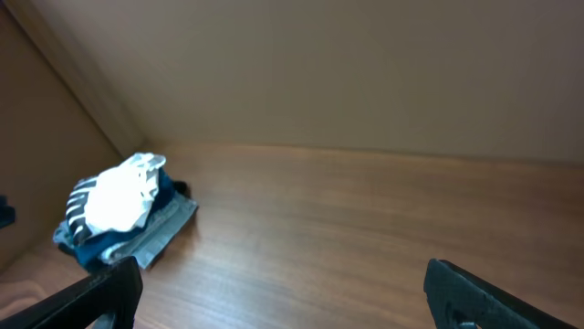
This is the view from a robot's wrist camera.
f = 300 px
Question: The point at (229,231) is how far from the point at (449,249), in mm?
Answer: 439mm

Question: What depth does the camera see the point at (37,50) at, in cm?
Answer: 82.5cm

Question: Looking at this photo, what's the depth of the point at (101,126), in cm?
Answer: 98.9cm

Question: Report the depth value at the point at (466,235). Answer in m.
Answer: 0.519m

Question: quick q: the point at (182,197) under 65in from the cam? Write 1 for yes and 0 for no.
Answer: 1

